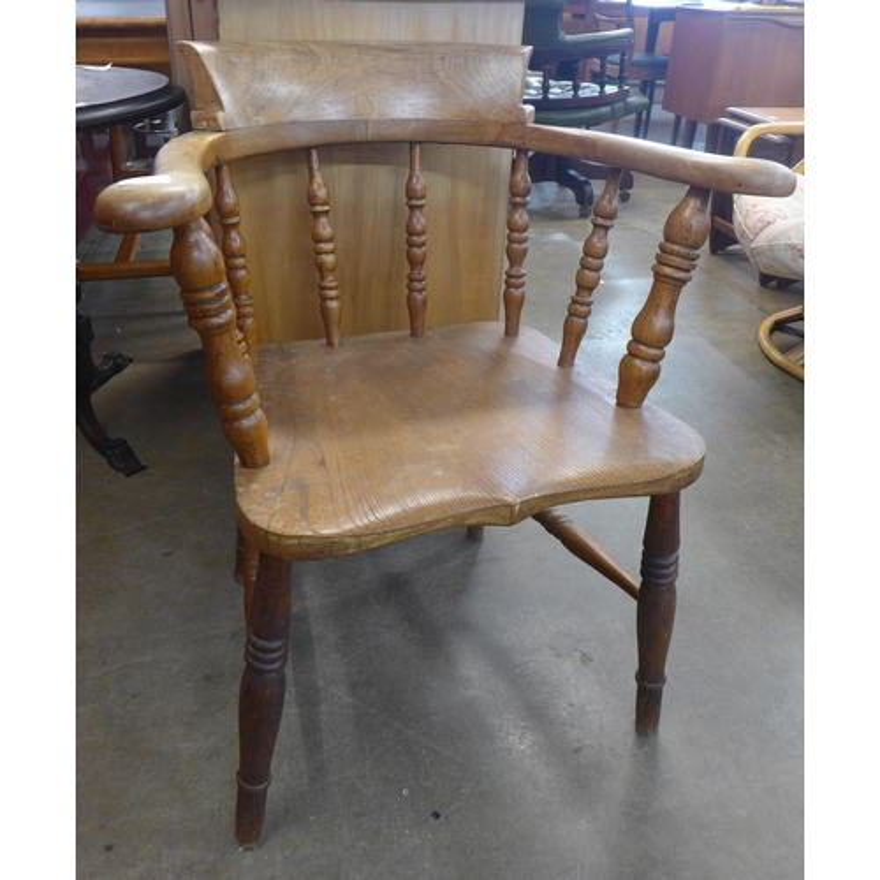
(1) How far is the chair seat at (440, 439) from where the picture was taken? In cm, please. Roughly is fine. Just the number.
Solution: 122
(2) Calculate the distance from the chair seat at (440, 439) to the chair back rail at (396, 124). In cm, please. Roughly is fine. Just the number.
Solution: 42
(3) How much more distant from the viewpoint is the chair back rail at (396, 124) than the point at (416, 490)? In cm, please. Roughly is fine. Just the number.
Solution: 26
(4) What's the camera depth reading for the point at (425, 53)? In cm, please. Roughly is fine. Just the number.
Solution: 140
